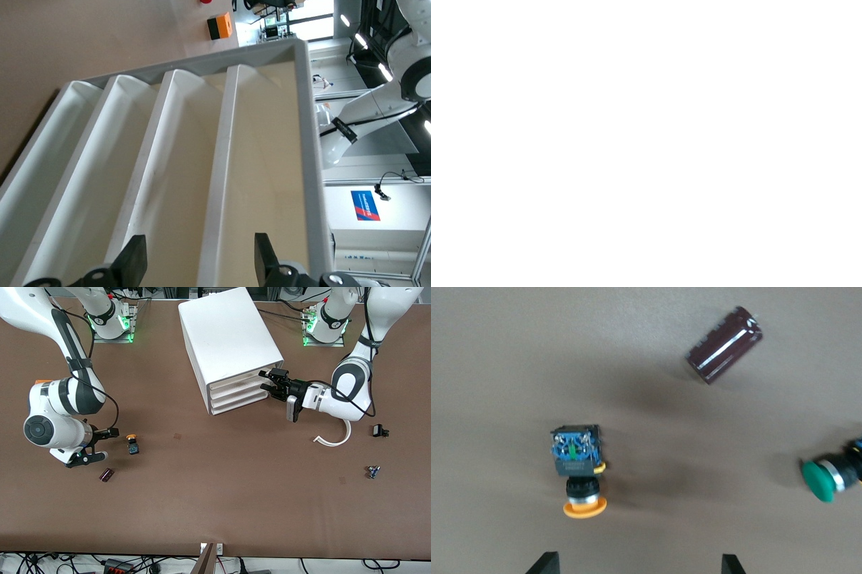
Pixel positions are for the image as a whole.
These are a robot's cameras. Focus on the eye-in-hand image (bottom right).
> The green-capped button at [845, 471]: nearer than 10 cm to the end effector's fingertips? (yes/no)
No
